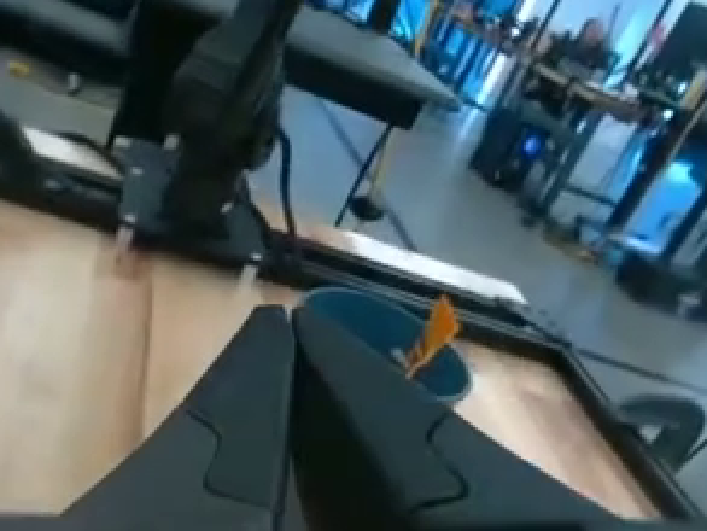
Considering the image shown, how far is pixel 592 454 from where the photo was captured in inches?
25.29

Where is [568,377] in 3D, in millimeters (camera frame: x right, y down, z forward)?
(189, 101, 745)

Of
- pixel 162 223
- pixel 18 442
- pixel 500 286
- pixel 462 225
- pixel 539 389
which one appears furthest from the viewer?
pixel 462 225

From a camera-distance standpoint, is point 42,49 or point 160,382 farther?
point 42,49

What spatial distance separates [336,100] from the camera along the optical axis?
3.448 feet

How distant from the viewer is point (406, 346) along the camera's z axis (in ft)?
1.354

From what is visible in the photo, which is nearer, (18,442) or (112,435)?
(18,442)

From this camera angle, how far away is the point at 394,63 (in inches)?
44.61

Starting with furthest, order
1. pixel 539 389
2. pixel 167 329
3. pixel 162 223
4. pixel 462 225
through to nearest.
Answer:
pixel 462 225 → pixel 539 389 → pixel 162 223 → pixel 167 329

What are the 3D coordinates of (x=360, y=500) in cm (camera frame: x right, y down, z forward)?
(0.0, 2.1, 7.2)

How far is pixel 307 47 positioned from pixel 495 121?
4233 mm

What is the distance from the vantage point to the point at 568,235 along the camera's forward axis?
4.823 metres

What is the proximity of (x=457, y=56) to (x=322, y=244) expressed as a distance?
4664 mm

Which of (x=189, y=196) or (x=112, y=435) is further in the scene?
(x=189, y=196)

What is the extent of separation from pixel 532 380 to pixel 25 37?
2.315 ft

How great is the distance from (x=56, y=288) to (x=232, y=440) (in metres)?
0.486

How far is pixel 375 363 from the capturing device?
0.087m

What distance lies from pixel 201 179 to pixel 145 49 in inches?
15.85

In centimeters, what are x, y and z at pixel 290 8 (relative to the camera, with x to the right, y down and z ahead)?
(-4.9, -19.5, 59.0)

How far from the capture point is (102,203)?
61.0 centimetres

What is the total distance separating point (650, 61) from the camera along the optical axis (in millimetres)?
4683

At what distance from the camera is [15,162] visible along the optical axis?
0.578 m

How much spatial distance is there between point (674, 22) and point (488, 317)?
14.484 ft
